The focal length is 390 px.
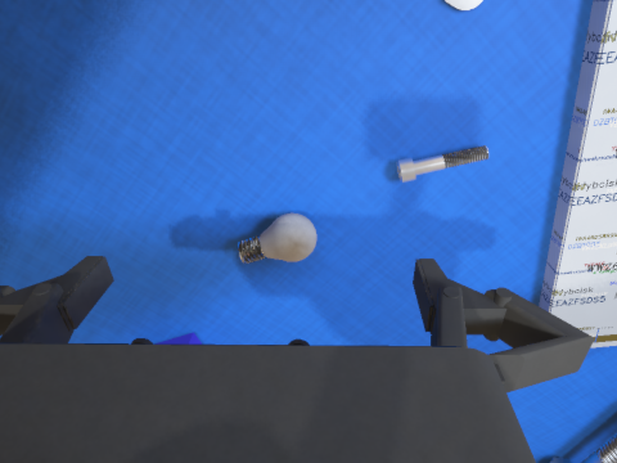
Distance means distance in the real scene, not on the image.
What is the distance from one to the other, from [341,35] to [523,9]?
0.083 meters

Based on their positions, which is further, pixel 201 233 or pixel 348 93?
pixel 201 233

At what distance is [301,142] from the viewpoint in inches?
8.13

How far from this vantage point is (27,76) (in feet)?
0.652

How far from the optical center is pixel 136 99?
0.201 meters

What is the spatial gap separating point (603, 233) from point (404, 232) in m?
0.111

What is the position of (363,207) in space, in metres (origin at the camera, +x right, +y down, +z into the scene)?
(0.032, -0.014, 0.223)

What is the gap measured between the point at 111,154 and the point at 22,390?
167 millimetres

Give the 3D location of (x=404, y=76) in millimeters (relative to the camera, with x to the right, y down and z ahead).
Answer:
(47, -76, 187)

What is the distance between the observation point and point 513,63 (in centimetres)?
18.1

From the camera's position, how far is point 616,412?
0.302 meters

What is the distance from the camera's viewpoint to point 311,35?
0.181 m

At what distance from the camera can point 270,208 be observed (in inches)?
8.94

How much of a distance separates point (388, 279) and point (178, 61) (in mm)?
170

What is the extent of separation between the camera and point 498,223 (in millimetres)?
223
